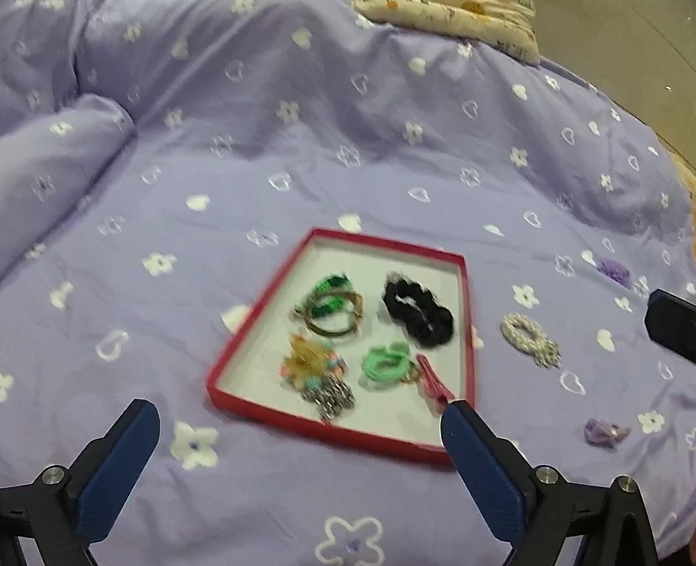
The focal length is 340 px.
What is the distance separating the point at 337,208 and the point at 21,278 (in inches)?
19.63

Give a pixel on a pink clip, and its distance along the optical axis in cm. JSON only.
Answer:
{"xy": [434, 385], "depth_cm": 27.7}

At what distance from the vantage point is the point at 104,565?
123mm

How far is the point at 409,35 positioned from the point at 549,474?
0.75 meters

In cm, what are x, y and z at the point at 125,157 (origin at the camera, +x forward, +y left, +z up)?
(54.6, 44.1, 26.7)

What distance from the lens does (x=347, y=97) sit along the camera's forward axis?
0.56 metres

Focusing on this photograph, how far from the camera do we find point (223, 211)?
0.48 metres

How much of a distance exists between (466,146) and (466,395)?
0.54 meters

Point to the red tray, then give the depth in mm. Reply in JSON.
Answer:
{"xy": [256, 308], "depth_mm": 321}

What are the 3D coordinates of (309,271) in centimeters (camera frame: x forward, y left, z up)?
(41.8, 4.7, 1.4)

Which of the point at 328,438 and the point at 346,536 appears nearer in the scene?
the point at 346,536

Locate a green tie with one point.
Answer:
[384, 366]

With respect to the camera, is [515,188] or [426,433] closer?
[426,433]

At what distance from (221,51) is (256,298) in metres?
0.50

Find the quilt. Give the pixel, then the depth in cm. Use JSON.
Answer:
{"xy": [261, 138], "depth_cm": 56.7}

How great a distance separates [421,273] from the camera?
43.8 centimetres

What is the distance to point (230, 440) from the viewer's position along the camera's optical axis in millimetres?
224

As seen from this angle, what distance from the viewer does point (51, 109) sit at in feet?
1.55

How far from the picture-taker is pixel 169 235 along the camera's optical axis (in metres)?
0.42

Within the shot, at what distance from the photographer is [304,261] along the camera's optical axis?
1.424ft

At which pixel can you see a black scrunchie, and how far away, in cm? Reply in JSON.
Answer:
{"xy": [417, 311], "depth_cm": 34.7}
